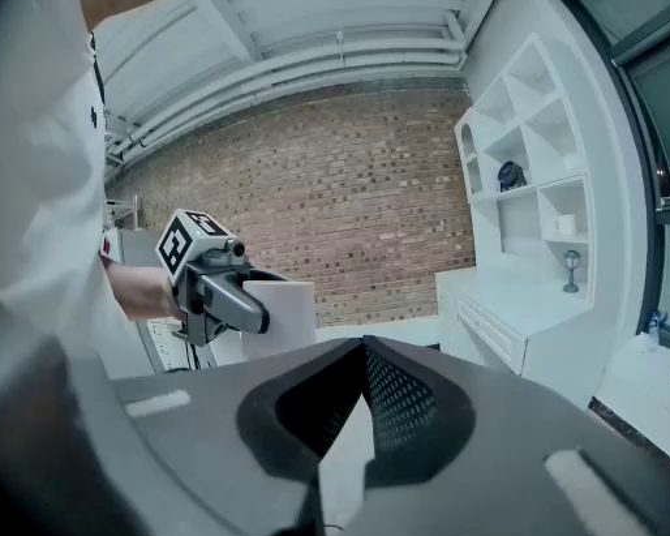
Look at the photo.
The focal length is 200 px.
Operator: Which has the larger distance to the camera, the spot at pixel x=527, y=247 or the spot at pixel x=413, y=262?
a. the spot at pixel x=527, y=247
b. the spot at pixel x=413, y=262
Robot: b. the spot at pixel x=413, y=262
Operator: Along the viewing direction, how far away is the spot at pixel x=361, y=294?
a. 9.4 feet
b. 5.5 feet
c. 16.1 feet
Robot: b. 5.5 feet
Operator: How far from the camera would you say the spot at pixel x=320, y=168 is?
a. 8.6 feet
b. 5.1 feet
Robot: b. 5.1 feet
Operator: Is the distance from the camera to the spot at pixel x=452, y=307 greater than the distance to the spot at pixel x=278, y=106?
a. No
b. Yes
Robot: a. No
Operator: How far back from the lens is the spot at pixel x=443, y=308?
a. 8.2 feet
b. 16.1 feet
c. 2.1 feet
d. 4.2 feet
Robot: d. 4.2 feet
